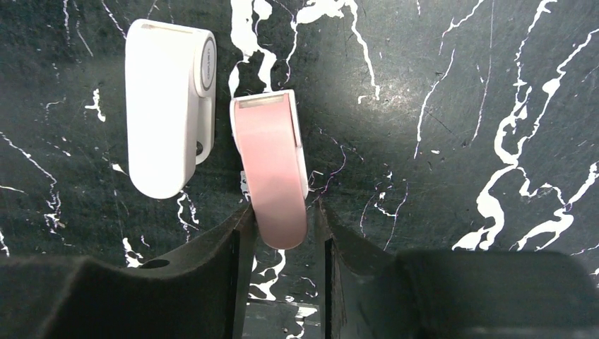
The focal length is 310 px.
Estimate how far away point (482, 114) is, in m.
0.148
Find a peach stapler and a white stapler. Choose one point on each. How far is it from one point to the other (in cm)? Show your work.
Peach stapler: at (273, 169), depth ≈ 12.3 cm
White stapler: at (166, 106), depth ≈ 11.0 cm
Difference in the image plane ≈ 4.4 cm
Depth difference = 12.3 − 11.0 = 1.3 cm
Total distance = √(difference in the image plane² + depth difference²) = √(4.4² + 1.3²) = 4.6 cm
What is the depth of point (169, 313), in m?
0.054
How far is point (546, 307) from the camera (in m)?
0.031
